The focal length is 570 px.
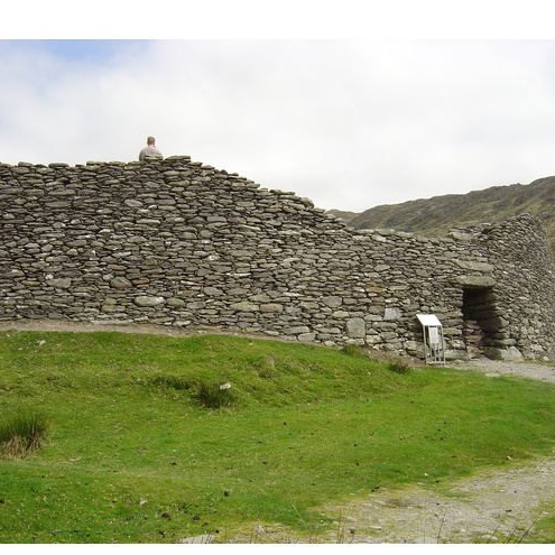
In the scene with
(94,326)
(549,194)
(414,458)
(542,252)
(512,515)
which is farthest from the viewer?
(549,194)

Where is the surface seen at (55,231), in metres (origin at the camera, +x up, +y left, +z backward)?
(1.25, 6.06, -15.63)

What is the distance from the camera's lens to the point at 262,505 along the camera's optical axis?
19.7 ft

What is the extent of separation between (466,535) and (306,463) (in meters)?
3.01

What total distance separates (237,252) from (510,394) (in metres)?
7.97

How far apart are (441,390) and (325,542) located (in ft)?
29.0

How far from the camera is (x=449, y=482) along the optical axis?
7159mm

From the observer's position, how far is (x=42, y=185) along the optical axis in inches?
630

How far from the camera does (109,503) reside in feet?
18.6

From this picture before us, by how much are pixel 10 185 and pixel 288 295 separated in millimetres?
8356

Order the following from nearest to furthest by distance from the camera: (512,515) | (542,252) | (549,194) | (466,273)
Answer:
(512,515)
(466,273)
(542,252)
(549,194)

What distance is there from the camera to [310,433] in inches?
372

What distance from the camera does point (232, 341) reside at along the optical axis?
1424 centimetres

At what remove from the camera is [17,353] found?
12.6 metres

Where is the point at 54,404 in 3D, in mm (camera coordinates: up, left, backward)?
(-2279, 4009, -10211)

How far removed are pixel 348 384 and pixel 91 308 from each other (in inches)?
279

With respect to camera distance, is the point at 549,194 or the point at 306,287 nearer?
the point at 306,287

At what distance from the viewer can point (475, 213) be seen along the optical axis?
70.5 m

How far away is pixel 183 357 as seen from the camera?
12755 mm

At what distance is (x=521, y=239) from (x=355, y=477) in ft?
56.0

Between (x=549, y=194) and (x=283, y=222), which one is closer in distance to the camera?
(x=283, y=222)

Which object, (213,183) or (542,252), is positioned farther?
(542,252)

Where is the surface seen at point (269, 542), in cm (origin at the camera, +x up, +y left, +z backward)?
(-236, 7, -500)
